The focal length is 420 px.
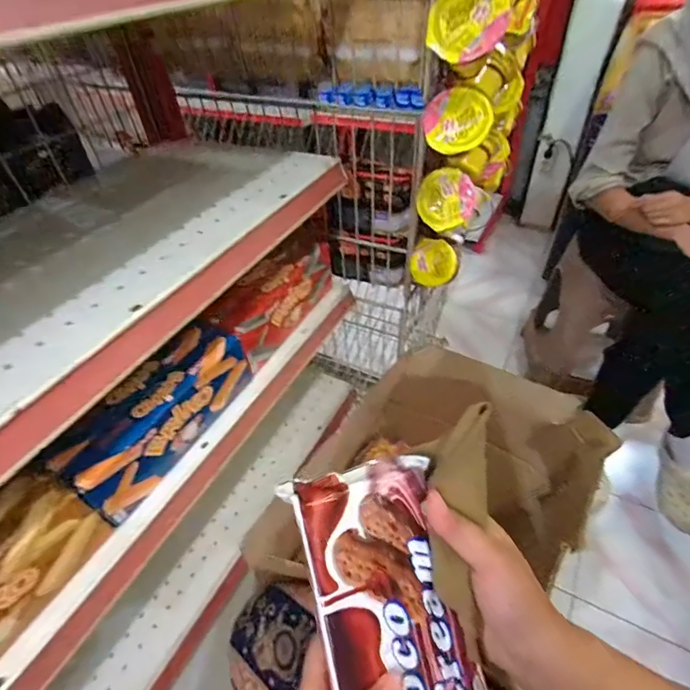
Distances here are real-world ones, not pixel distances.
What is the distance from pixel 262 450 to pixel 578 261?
95.0 centimetres

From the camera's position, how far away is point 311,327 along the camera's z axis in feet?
2.028

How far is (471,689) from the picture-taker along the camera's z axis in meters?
0.273

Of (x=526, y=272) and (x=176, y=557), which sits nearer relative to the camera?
(x=176, y=557)

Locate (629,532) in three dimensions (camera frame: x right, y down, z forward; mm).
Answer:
(682, 449, 1005)

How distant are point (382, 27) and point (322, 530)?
1.648 ft

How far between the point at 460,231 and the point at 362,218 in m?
0.148

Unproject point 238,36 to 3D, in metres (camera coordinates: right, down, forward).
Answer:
(-0.134, -0.390, 0.529)

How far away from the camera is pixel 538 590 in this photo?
0.284 m

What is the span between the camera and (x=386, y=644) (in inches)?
10.40

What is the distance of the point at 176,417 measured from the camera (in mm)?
434

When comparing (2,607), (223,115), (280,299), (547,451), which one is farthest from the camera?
(547,451)

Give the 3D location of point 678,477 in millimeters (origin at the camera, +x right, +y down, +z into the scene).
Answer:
(758, 301, 953)

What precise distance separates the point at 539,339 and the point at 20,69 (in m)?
1.402

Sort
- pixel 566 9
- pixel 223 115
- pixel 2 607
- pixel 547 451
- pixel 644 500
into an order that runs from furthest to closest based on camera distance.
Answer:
pixel 566 9 > pixel 644 500 > pixel 547 451 > pixel 223 115 > pixel 2 607

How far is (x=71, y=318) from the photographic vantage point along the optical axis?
33.7 cm

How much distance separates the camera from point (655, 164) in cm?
94.8

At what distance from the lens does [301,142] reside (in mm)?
595

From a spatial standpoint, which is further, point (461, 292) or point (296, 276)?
point (461, 292)

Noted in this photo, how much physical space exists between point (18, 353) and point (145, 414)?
128 millimetres

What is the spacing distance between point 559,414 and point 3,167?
845 millimetres

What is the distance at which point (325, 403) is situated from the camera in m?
0.791

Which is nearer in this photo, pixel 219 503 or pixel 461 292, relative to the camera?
pixel 219 503
